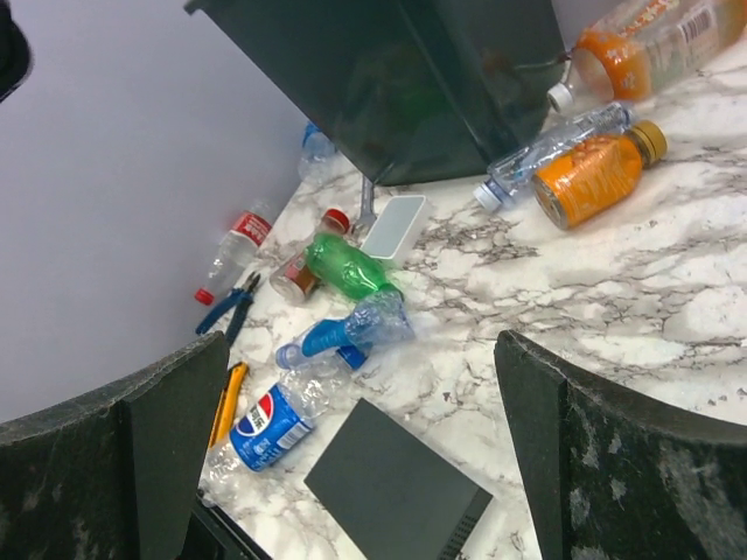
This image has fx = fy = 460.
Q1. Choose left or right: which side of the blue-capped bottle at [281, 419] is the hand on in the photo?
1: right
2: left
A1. 1

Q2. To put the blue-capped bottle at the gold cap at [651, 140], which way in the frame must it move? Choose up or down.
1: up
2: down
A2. 1

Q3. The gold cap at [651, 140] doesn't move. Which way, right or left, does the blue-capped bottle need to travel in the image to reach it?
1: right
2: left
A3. 1

